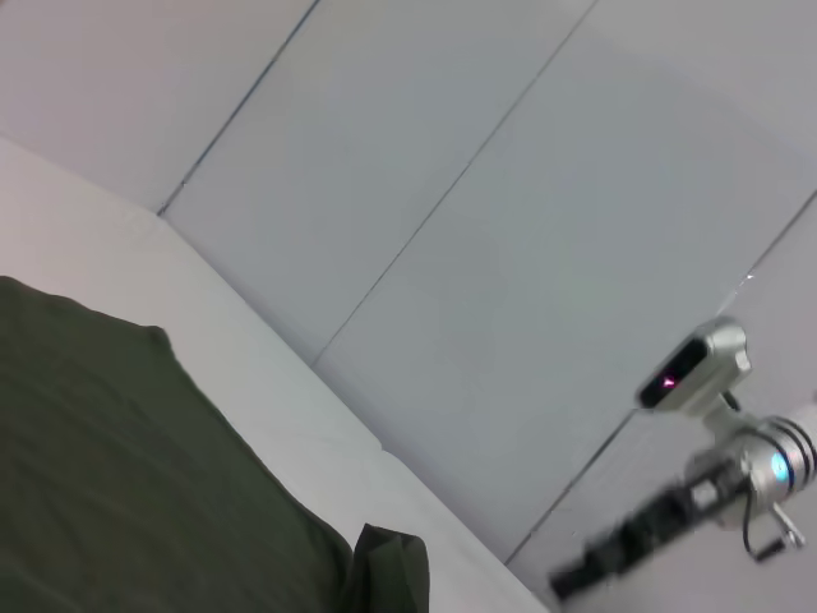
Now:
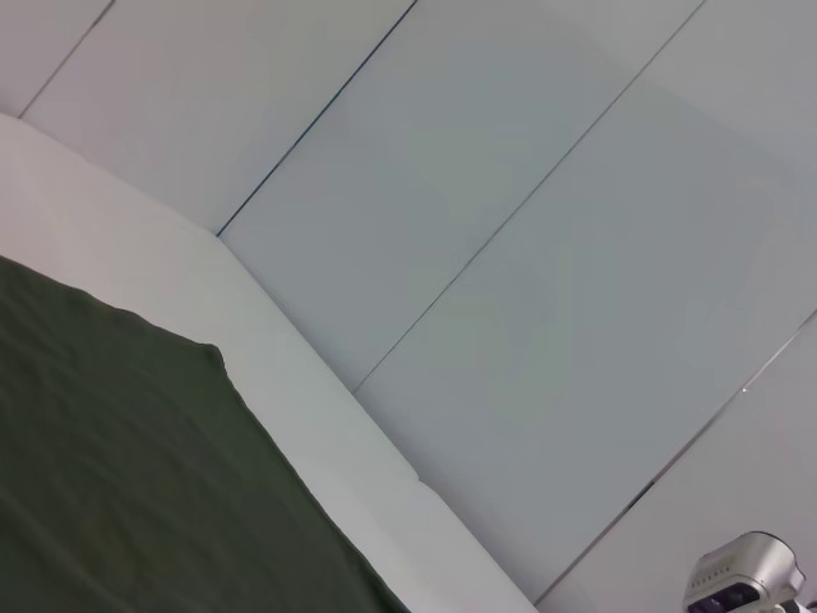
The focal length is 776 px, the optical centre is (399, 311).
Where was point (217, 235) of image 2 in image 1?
[158, 214]
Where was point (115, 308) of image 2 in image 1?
[48, 294]
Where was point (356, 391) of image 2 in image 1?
[314, 364]
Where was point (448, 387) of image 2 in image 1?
[407, 354]
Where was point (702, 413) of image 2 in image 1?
[659, 361]
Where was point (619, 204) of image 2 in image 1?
[567, 158]
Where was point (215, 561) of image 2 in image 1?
[167, 547]
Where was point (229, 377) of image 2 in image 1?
[176, 358]
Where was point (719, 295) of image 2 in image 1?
[669, 243]
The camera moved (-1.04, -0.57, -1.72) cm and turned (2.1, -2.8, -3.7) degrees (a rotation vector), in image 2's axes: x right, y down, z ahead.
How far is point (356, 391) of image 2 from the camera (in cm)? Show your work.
In image 1: (314, 364)
Lens distortion: small
Corrected for the turn = (314, 364) rotated by (-2.1, 2.8, 3.7) degrees = (348, 388)
Shift in x = 348 - 356 = -8 px, too small to triangulate
Estimated depth ~ 112.4 cm
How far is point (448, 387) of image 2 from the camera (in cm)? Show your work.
In image 1: (407, 354)
Lens distortion: small
Corrected for the turn = (407, 354) rotated by (-2.1, 2.8, 3.7) degrees = (441, 384)
Shift in x = 441 - 448 = -7 px, too small to triangulate
Estimated depth ~ 106.6 cm
